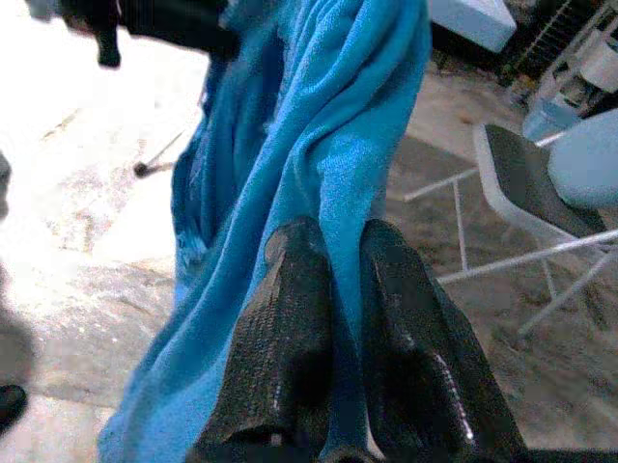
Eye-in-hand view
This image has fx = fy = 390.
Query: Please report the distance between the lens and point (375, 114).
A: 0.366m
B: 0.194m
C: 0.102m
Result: C
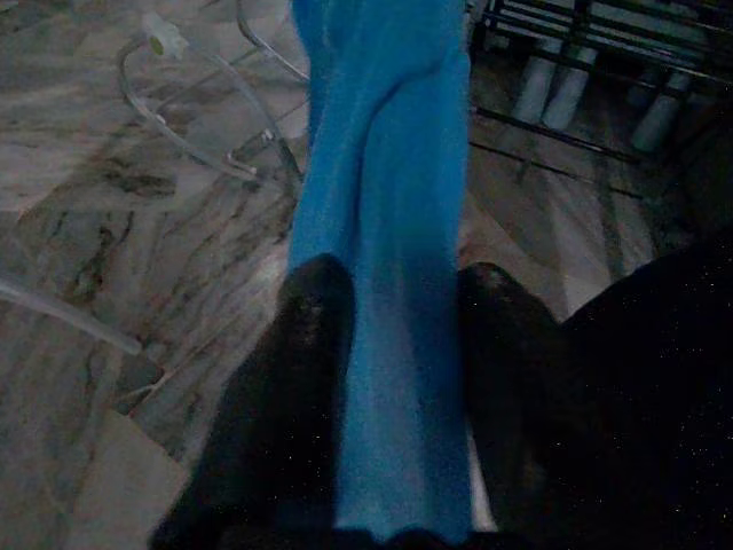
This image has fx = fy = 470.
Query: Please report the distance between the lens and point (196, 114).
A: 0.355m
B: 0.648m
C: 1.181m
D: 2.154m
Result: C
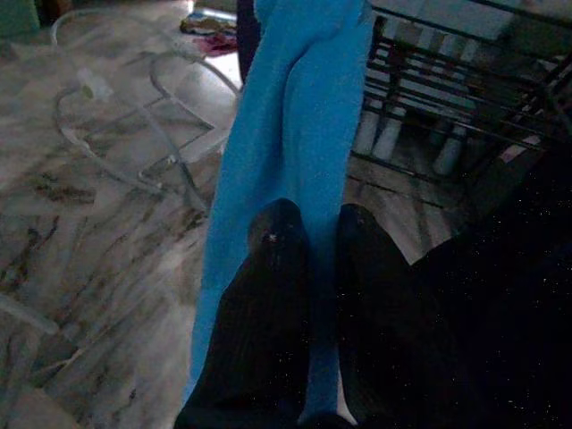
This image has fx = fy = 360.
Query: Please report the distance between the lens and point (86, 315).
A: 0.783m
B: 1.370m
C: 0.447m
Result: A
